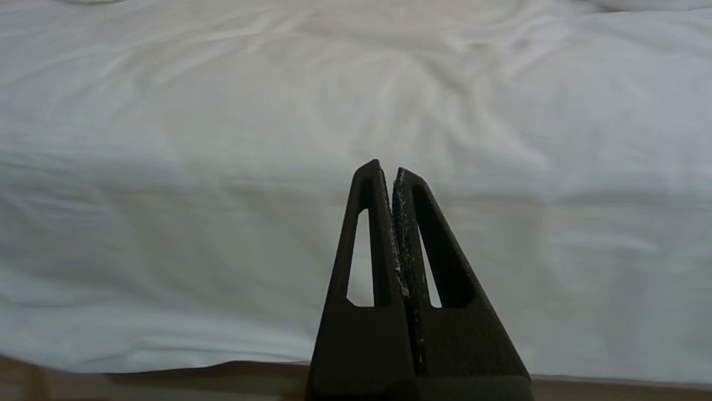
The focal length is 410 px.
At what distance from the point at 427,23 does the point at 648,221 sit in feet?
0.920

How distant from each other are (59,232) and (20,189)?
5.0 centimetres

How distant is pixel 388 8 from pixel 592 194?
0.305 metres

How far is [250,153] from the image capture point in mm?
328

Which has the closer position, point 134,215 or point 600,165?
point 600,165

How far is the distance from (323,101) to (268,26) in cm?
16.5

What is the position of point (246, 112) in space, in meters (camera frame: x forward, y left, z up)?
(0.340, 0.090, 0.072)

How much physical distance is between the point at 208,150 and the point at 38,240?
217 mm

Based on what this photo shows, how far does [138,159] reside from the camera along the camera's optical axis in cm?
33.6

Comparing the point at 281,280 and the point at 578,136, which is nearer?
the point at 578,136

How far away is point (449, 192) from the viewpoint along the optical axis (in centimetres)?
31.6

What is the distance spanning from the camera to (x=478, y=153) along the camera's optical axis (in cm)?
31.2

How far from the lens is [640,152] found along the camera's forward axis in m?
0.305

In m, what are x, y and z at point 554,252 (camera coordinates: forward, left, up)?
(0.335, -0.162, -0.042)

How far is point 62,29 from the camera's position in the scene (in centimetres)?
45.6

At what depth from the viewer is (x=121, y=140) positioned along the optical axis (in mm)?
341

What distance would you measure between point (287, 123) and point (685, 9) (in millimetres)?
477

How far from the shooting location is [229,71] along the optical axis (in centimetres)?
36.9

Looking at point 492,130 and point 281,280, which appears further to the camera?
point 281,280

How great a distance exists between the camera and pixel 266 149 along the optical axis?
0.327 meters

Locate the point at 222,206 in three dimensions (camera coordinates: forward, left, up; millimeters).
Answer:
(346, 112, -5)
